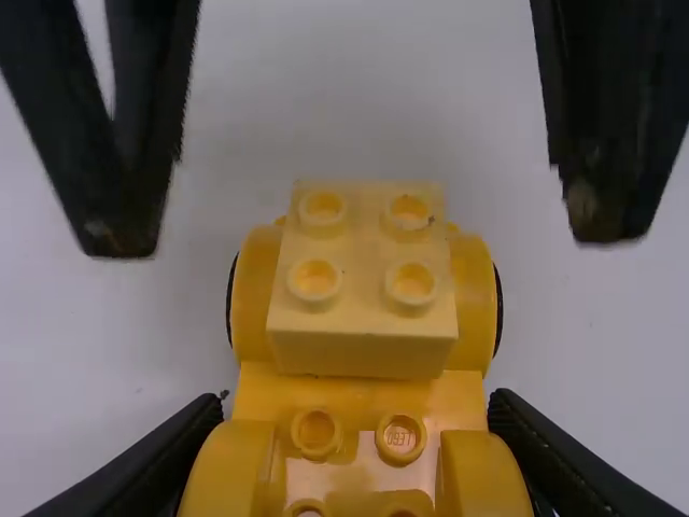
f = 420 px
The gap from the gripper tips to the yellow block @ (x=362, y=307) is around 3 cm.
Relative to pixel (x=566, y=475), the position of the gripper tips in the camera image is higher.
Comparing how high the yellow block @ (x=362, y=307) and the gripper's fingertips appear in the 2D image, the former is higher.
